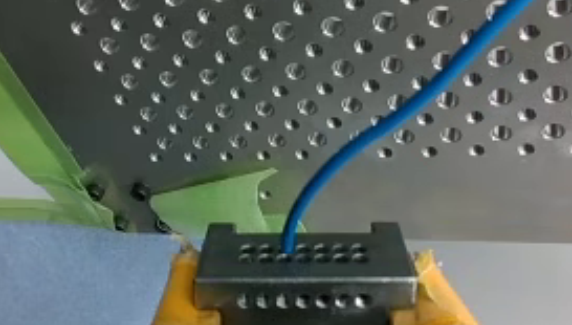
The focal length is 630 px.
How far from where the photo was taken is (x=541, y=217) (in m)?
0.305

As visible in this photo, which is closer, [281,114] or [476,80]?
[476,80]

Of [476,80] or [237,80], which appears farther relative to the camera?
[237,80]

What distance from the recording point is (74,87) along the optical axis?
0.307 m

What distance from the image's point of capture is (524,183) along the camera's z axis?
29.0 cm

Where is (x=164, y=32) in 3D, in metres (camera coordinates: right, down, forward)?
(-0.051, -0.055, 0.268)

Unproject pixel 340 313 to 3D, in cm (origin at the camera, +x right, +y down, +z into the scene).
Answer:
(1.1, 3.1, 12.9)

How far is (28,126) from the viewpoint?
340 mm

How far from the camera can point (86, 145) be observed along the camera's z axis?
1.118ft

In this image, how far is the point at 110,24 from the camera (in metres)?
0.272

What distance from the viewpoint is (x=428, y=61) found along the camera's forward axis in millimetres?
252

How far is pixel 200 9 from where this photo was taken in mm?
256

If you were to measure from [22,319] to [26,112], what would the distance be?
0.243 m

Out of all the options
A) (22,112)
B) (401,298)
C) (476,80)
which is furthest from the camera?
(22,112)

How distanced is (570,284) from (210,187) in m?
0.208

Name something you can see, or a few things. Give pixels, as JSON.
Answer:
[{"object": "blue cable", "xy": [401, 118]}]

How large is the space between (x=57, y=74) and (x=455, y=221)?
0.209 meters

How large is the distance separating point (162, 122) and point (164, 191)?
5.8 centimetres
